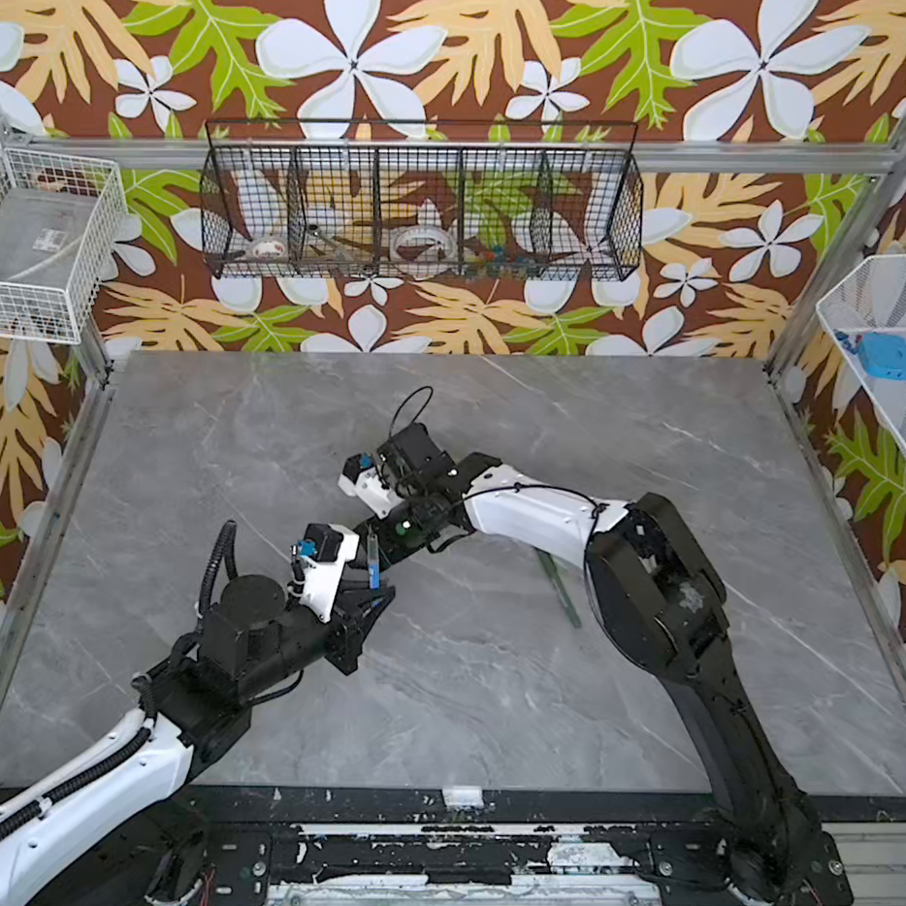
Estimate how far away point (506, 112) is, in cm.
92.0
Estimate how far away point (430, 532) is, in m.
0.86
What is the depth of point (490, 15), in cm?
82.8
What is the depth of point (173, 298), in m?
1.16
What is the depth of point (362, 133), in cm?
94.9
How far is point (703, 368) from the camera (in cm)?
123.8
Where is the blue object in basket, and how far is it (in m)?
(884, 353), 0.875 m
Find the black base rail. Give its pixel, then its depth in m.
(266, 848), 0.764 m
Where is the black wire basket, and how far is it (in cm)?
(475, 203), 99.5 cm
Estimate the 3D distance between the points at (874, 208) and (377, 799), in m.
1.03
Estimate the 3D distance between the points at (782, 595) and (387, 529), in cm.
55.2
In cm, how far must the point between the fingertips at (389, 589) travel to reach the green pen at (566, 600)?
28.7
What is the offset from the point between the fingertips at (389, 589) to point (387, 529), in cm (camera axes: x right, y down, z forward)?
-0.4, -5.3, 10.5
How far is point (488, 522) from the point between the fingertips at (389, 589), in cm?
14.2
